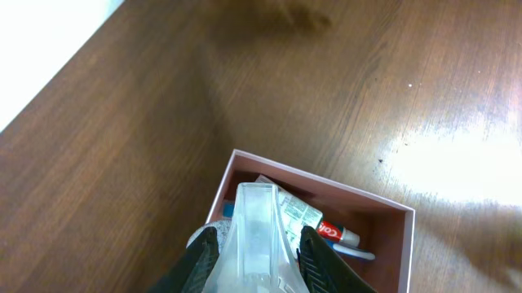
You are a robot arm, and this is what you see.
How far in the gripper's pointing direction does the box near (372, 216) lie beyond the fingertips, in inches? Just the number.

7.4

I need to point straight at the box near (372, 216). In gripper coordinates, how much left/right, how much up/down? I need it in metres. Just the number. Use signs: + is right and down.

(0.138, 0.151)

